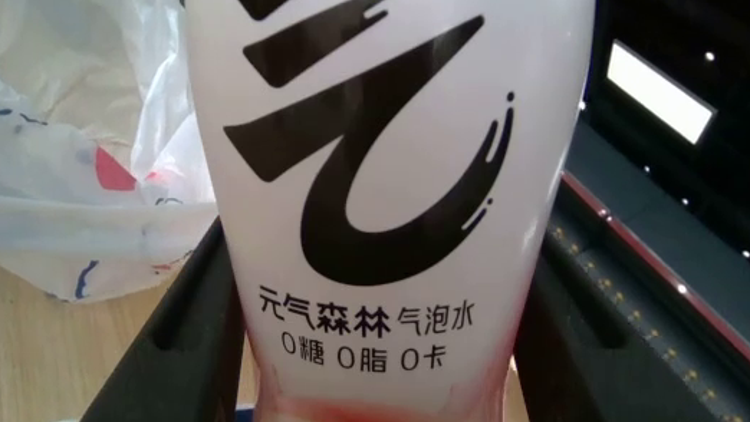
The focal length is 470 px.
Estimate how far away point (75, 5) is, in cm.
31.1
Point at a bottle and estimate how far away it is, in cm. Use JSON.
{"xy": [375, 184], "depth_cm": 6.4}
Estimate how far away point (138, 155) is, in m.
0.31
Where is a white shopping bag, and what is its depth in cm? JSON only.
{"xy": [10, 155], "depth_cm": 15.6}
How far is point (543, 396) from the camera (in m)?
0.09
